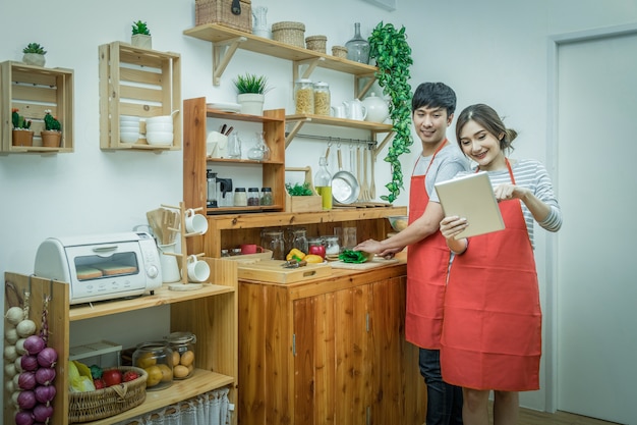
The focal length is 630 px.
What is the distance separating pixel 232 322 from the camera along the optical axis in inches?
103

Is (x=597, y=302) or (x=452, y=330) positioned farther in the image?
(x=597, y=302)

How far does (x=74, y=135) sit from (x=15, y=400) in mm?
1006

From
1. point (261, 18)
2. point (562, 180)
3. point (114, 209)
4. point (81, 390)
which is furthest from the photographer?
point (562, 180)

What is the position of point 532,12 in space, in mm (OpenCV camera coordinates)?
(1316, -1225, 3840)

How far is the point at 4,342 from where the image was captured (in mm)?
2262

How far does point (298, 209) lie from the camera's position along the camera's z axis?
3186 millimetres

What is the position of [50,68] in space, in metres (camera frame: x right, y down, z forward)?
(-0.98, -0.52, 2.28)

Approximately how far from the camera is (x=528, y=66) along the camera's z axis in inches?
152

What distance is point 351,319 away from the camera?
9.45ft

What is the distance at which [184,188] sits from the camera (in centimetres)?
291

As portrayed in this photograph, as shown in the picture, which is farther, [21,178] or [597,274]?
[597,274]

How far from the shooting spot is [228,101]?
3145mm

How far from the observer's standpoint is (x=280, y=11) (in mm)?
3430

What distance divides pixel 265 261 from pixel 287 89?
109cm

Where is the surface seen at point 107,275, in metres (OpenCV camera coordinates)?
(-0.75, 0.22, 2.22)

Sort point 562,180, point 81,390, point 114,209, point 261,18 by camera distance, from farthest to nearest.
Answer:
1. point 562,180
2. point 261,18
3. point 114,209
4. point 81,390

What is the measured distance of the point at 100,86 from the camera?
2.56 m

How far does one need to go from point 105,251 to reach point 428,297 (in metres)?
1.38

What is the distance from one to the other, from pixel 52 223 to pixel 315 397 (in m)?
1.29

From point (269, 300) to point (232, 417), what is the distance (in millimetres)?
508

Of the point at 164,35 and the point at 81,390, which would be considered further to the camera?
the point at 164,35

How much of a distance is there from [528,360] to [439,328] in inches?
17.9
